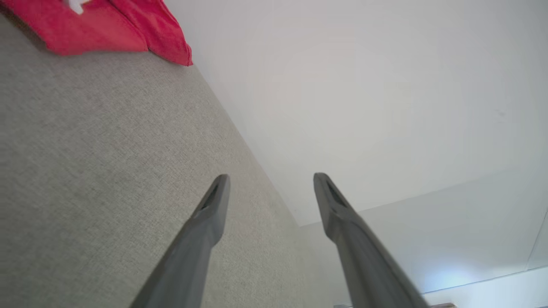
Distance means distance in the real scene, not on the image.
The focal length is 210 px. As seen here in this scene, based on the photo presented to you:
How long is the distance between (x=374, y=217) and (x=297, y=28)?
66.7 cm

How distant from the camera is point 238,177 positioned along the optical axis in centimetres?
34.6

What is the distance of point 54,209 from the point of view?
12.8cm

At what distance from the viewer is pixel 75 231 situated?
0.134 m

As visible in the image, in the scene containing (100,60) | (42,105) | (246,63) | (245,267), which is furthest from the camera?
(246,63)

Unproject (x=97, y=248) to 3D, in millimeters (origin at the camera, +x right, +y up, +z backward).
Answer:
(-121, -70, -142)

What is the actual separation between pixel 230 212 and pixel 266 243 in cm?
10.4

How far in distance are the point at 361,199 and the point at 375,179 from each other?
3.75 inches

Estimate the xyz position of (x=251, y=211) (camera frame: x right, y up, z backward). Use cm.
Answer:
(-3.3, -10.5, -34.2)

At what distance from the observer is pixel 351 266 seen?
0.215ft

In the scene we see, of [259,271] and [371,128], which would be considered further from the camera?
[371,128]

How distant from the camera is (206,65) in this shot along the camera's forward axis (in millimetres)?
531

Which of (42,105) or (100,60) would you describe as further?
(100,60)

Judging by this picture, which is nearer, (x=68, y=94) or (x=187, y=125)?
(x=68, y=94)

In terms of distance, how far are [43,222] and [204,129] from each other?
207 millimetres

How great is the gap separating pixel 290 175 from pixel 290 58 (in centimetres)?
35.1

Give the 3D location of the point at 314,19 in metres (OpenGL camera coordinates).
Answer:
(0.089, 0.272, -0.443)

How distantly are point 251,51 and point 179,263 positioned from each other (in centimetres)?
51.1

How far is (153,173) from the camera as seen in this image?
0.662ft

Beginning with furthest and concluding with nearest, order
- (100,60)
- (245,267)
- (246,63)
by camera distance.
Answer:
1. (246,63)
2. (245,267)
3. (100,60)

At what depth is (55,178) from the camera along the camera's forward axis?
0.439 ft

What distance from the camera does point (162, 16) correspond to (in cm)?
25.1

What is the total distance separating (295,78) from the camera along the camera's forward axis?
519 mm
